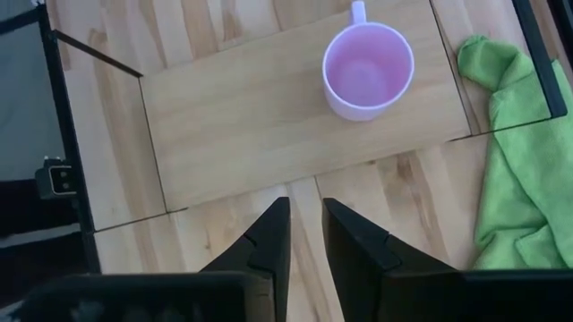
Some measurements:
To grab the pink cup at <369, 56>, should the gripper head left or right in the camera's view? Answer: right
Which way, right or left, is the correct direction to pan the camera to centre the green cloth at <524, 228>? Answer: right
